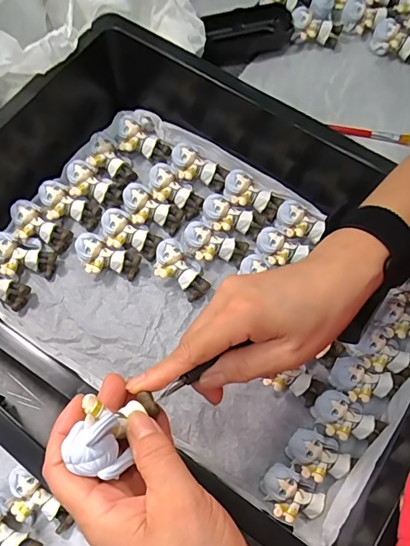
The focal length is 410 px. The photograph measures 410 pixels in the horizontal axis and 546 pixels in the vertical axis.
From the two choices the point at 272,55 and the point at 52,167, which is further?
the point at 272,55

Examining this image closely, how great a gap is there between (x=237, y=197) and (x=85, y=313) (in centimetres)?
19.2

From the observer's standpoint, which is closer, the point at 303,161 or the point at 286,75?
the point at 303,161

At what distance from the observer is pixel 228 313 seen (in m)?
0.228

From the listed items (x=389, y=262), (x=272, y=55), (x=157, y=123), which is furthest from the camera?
(x=272, y=55)

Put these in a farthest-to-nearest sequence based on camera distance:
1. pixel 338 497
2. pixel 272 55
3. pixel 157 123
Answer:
pixel 272 55 → pixel 157 123 → pixel 338 497

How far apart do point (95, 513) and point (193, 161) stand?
1.196 feet

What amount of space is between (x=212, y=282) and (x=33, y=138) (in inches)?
9.62

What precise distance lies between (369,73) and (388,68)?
0.023 meters

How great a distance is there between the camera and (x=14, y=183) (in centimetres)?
43.4

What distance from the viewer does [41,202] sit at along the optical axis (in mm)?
426

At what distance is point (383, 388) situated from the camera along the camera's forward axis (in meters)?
0.342

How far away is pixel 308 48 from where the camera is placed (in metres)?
0.541

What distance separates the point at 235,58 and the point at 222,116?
0.344 feet

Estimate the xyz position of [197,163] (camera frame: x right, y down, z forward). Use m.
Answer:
(-0.008, -0.102, 0.452)

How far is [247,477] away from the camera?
0.318 m

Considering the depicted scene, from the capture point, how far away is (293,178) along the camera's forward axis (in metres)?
0.450

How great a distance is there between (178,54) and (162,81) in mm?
64

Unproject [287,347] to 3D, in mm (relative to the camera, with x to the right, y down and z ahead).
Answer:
(47, 47, 230)

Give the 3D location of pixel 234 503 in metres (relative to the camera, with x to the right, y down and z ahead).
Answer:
(0.019, 0.152, 0.237)

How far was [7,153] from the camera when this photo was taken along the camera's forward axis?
0.454 m

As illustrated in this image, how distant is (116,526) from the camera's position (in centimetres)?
15.9

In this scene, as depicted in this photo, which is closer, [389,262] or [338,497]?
[389,262]
